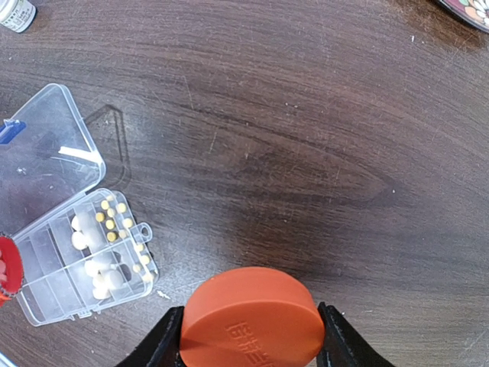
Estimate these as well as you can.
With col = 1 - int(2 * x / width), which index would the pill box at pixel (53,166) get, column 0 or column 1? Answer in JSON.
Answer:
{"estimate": "column 1"}
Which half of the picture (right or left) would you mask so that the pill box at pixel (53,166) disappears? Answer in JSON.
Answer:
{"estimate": "left"}
